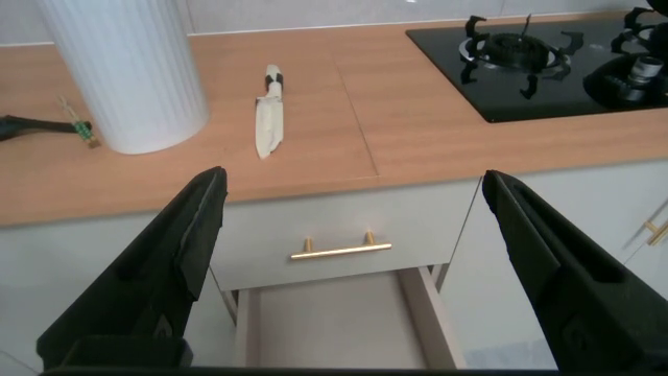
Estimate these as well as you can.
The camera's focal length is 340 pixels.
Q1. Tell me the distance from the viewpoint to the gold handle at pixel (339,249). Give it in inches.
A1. 16.9 inches.

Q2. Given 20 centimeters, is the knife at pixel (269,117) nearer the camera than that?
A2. No.

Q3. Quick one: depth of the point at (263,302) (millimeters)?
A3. 612 millimeters.

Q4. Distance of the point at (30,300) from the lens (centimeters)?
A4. 45.0 centimeters.

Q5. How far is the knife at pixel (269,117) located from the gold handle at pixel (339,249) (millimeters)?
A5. 186 millimeters.

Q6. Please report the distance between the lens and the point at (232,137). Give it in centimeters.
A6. 41.9 centimeters.

